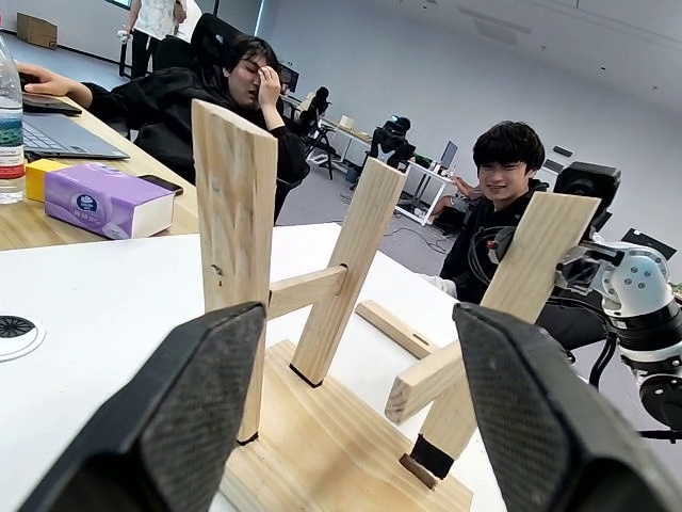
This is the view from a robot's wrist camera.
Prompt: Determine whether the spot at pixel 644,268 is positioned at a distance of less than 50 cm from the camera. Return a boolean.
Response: true

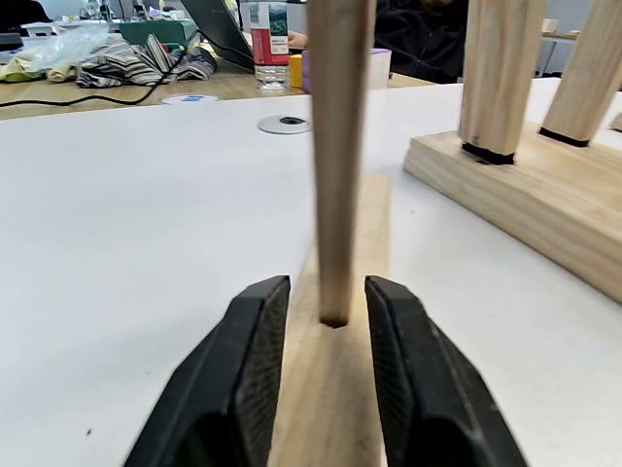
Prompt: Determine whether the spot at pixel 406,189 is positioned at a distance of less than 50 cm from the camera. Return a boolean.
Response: true

